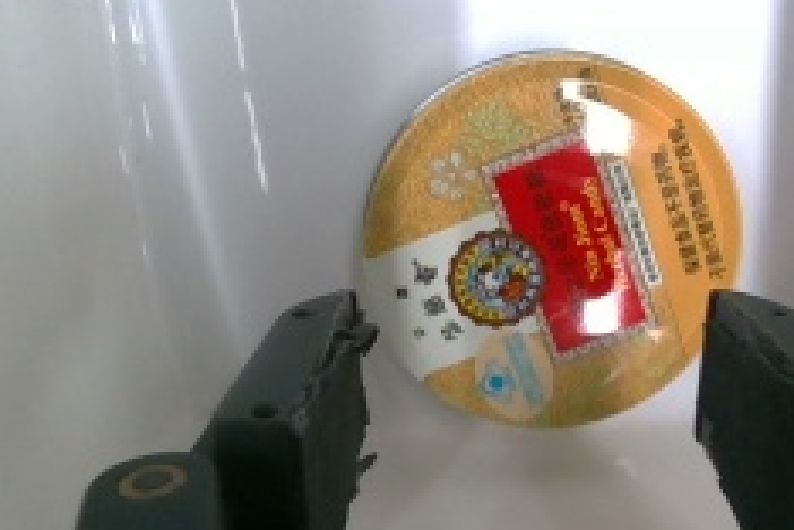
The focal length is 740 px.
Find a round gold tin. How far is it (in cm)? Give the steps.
Position in the image: (551, 212)
Endpoints: (468, 408), (629, 70)
Span in pixels = √((629 − 468)² + (408 − 70)²) = 374 px
Real span ≈ 6.8 cm
Distance from the camera = focal length × real span / span in pixels = 740 × 6.8 / 374 = 13.5 cm
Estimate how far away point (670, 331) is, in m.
0.139
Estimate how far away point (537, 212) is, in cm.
13.1
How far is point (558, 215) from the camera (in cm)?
13.1
